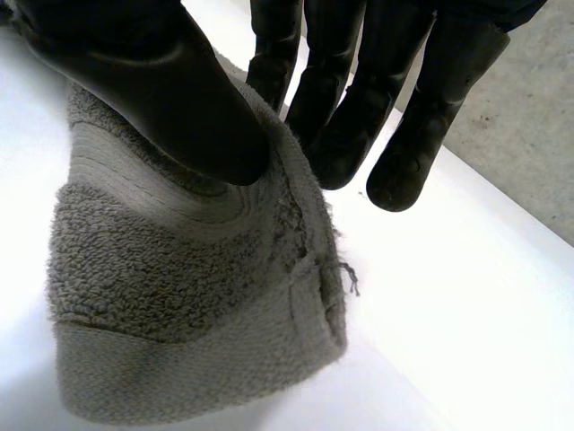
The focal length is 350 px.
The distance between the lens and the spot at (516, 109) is 567 millimeters.
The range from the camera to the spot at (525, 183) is 585 millimeters.
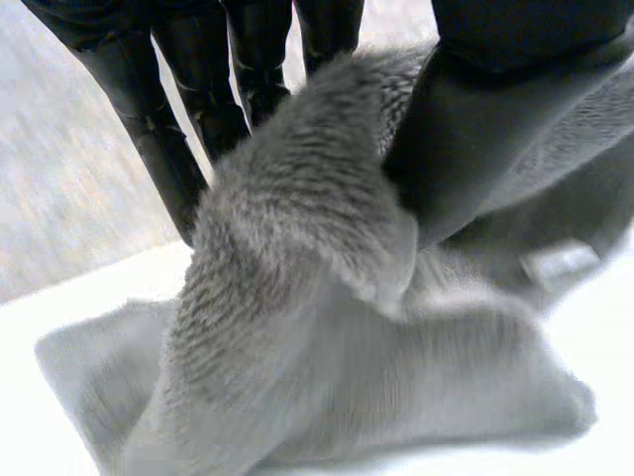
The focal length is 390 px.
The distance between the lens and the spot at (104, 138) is 516 millimeters.
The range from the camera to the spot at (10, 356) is 381 millimeters.
